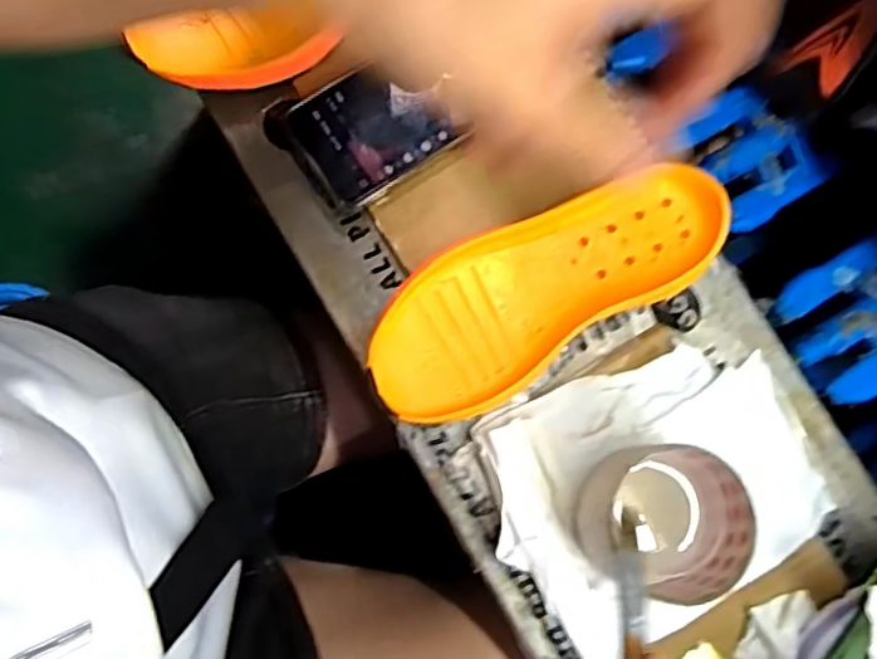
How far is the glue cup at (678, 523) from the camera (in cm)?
41.1
